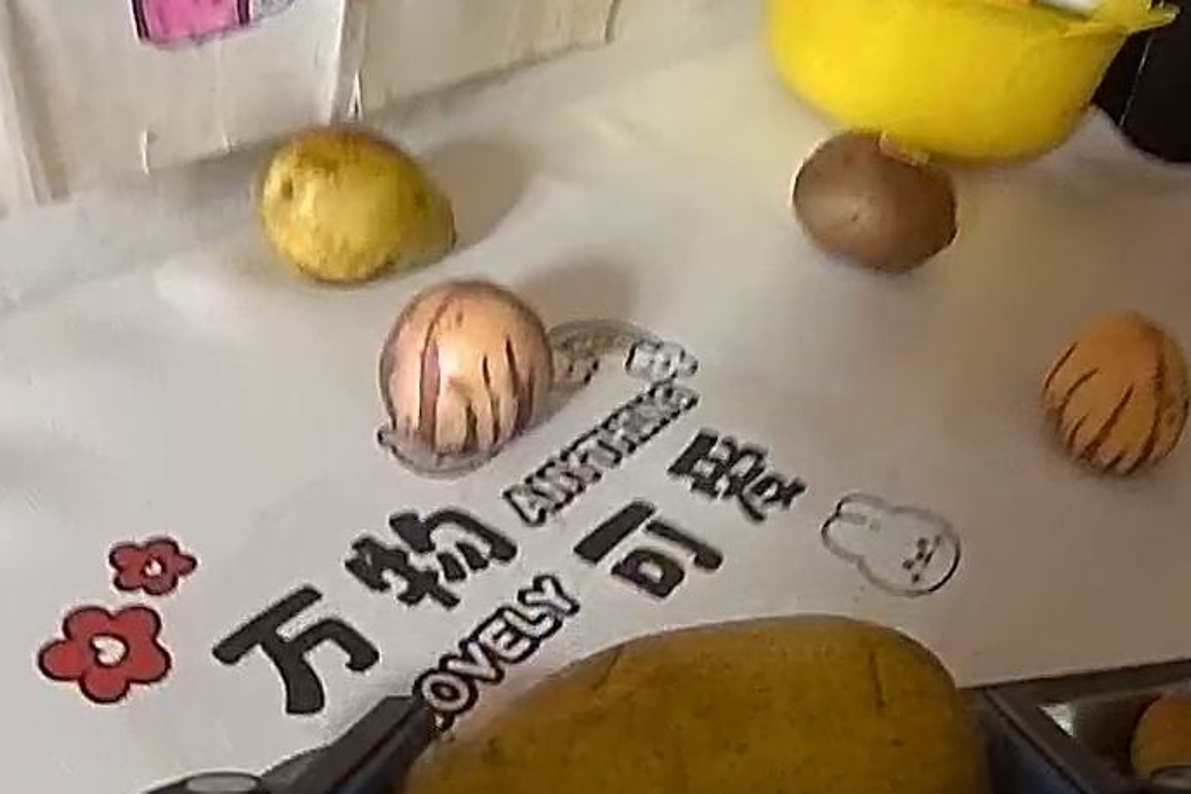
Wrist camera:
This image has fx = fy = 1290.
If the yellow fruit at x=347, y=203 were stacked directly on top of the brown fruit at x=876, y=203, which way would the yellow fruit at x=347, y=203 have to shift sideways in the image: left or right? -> right
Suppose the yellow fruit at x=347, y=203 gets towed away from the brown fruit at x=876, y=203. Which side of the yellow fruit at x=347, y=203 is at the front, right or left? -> left
